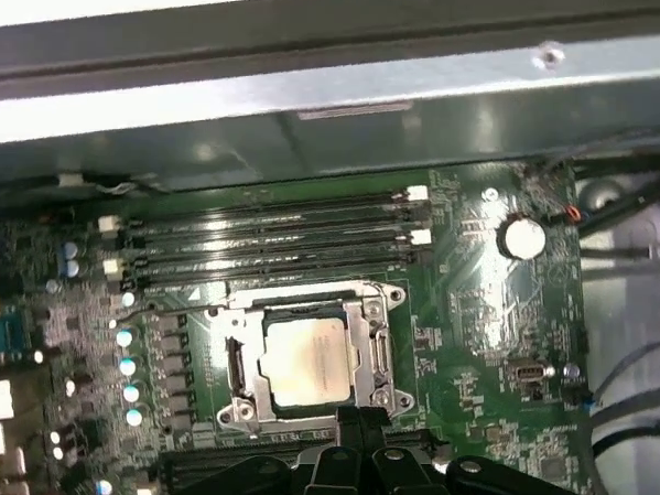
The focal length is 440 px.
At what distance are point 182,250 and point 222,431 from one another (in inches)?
3.85

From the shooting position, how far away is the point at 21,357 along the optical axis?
228mm

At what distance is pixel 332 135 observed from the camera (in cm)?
14.5

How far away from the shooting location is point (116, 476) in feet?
0.751

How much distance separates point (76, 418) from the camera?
22.9 cm

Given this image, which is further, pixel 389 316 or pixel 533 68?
pixel 389 316

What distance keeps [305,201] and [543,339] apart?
0.143 meters

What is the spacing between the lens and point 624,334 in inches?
9.37

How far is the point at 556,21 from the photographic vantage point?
0.073 metres

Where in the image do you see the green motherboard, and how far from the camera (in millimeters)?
(477, 308), 225 millimeters

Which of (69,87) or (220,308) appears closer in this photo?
(69,87)

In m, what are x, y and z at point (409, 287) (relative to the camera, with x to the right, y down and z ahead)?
(0.041, 0.021, 0.225)

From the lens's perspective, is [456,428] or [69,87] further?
[456,428]

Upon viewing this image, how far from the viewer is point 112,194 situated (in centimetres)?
22.0

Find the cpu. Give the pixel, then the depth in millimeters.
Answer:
(310, 359), 219 millimeters

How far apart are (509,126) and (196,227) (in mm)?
153

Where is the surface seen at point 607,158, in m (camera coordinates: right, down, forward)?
(0.152, -0.049, 0.237)

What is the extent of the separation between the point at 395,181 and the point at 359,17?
15.2 centimetres

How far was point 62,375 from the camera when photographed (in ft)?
0.751
